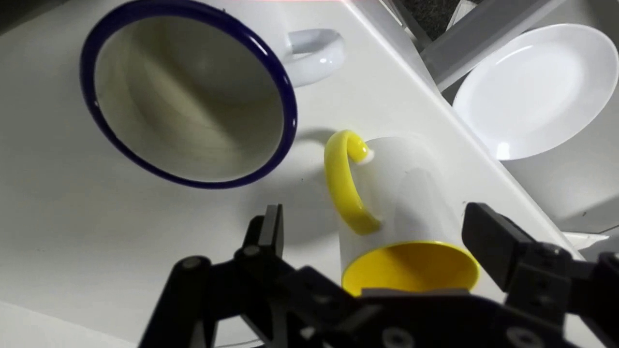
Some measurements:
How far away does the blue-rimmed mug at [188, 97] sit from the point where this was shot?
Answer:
21.5 cm
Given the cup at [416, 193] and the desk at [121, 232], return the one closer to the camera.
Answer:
The cup
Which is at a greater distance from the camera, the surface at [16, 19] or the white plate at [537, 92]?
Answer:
The white plate at [537, 92]
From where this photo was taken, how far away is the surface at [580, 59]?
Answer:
39.4 cm
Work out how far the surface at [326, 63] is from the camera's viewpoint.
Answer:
14.9 cm
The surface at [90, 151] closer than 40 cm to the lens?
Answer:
Yes
